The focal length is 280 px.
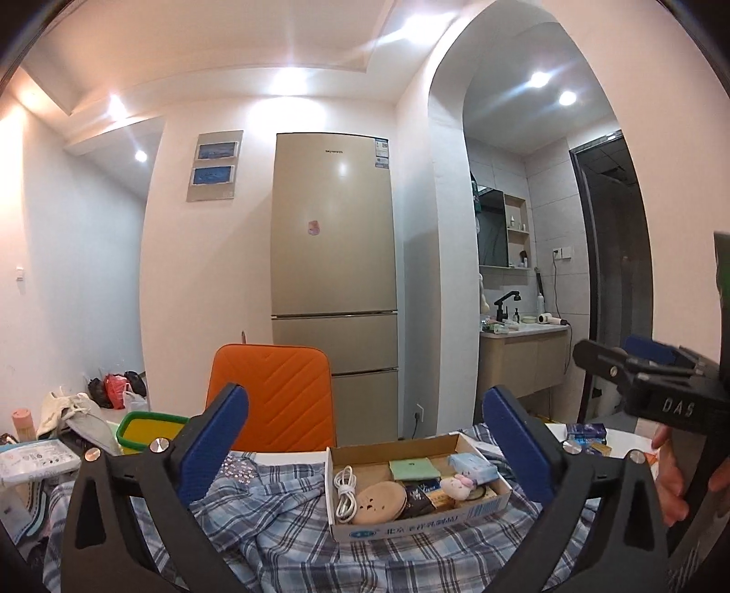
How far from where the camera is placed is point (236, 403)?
3.90 inches

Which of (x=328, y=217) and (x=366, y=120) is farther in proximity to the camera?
(x=366, y=120)

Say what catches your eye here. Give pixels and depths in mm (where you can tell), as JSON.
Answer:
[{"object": "fridge", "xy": [332, 256], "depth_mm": 1114}, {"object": "orange chair", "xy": [274, 392], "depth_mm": 663}, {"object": "blue plaid cloth", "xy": [284, 523], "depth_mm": 277}, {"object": "coiled white cable", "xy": [346, 490]}, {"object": "round tan pouch", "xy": [378, 501], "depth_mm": 296}, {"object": "shallow cardboard box", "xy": [410, 529], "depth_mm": 256}]

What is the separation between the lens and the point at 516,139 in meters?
1.77

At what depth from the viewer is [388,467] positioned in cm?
41.7

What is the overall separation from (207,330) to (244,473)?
4.300 ft

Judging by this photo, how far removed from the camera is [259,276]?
1.53 meters

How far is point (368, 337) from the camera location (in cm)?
115.3

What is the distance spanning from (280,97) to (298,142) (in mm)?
905

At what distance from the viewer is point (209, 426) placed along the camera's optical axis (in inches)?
3.13

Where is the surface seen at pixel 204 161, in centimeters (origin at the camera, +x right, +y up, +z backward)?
(-101.5, 91.3, -140.6)

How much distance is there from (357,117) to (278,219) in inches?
45.93

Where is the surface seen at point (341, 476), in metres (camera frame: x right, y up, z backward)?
(-0.033, -0.266, -0.374)

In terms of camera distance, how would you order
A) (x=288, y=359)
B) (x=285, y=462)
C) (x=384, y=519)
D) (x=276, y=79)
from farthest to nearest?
(x=276, y=79) → (x=288, y=359) → (x=285, y=462) → (x=384, y=519)

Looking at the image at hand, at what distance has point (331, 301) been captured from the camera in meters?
1.11

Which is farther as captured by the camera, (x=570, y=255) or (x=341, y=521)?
(x=570, y=255)

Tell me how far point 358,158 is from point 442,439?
3.737 ft

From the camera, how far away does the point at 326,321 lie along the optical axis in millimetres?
1110
